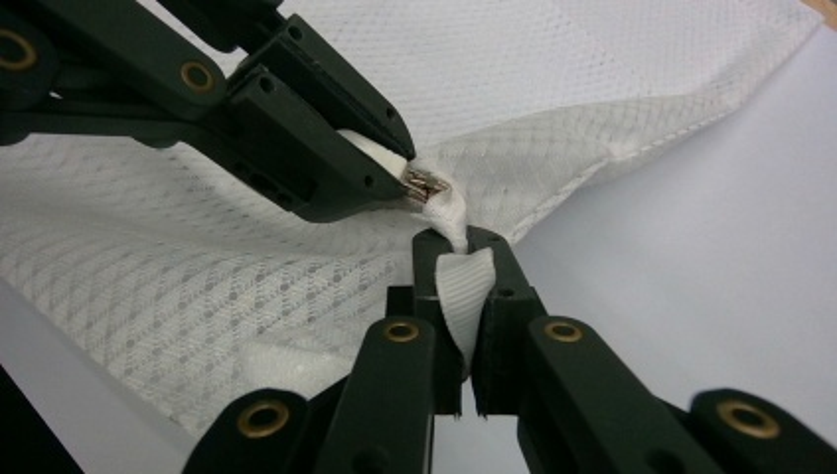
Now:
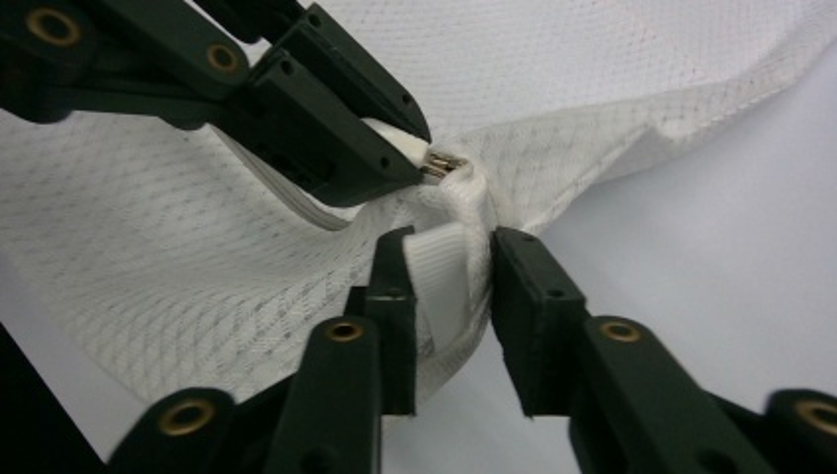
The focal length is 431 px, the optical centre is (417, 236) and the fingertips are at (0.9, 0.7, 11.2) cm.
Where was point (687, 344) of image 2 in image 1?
[654, 344]
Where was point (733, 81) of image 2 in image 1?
[686, 102]
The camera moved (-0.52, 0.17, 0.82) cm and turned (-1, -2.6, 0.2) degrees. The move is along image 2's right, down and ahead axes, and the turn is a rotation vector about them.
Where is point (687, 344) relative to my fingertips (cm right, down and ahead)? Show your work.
Same point in image 1: (654, 344)
Lens distortion: small
With the camera's turn undone = (654, 344) rotated by (1, 2.6, -0.2) degrees = (679, 338)
Disparity in x = 679 - 687 = -8 px, too small to triangulate
Estimated depth ≈ 17.3 cm
Right of the camera ≈ 11.0 cm
Down from the camera ≈ 4.4 cm
From the fingertips = (right, down, depth) - fingertips = (11.0, 4.4, 17.3) - (0.9, 0.7, 11.2) = (10.1, 3.7, 6.1) cm
Between the fingers? no
